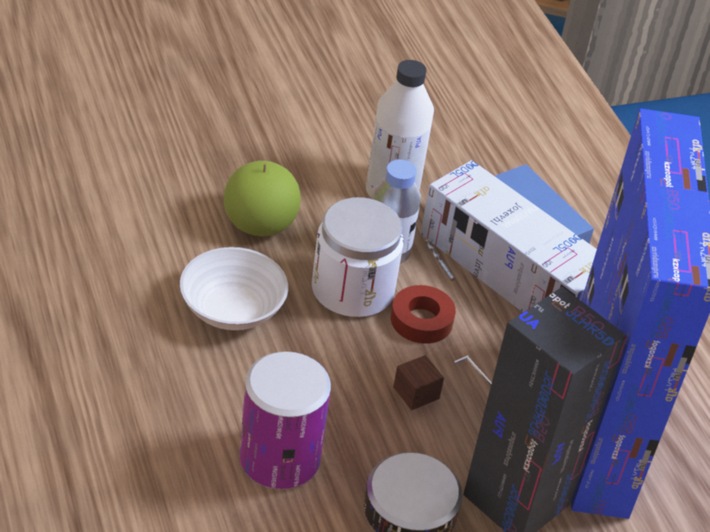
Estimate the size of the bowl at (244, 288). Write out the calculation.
Real size ≈ 10.6 cm
Edge pixels: (180, 288), (288, 288)
Size in the image = 288 − 180 = 108 px
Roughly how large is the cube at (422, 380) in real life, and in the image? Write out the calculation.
Real size ≈ 4.7 cm
Edge pixels: (396, 391), (440, 373)
Size in the image = √((440 − 396)² + (391 − 373)²) = 48 px
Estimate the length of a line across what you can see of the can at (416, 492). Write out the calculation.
Real size ≈ 8.5 cm
Edge pixels: (365, 492), (461, 492)
Size in the image = 461 − 365 = 96 px
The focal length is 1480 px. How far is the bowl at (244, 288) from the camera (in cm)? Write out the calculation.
Depth = focal length × real size / size in the image = 1480 × 10.6 / 108 = 145.3 cm
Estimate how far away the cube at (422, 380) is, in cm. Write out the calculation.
Depth = focal length × real size / size in the image = 1480 × 4.7 / 48 = 144.9 cm
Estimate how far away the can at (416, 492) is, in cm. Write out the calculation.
Depth = focal length × real size / size in the image = 1480 × 8.5 / 96 = 131.0 cm
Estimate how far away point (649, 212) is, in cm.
119.5
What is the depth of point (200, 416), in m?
1.380
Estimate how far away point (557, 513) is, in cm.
133.7
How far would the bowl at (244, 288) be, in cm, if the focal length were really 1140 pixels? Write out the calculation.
Depth = focal length × real size / size in the image = 1140 × 10.6 / 108 = 111.9 cm
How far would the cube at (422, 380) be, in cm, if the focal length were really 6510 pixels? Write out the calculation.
Depth = focal length × real size / size in the image = 6510 × 4.7 / 48 = 637.4 cm
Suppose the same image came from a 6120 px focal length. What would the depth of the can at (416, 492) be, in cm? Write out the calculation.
Depth = focal length × real size / size in the image = 6120 × 8.5 / 96 = 541.9 cm
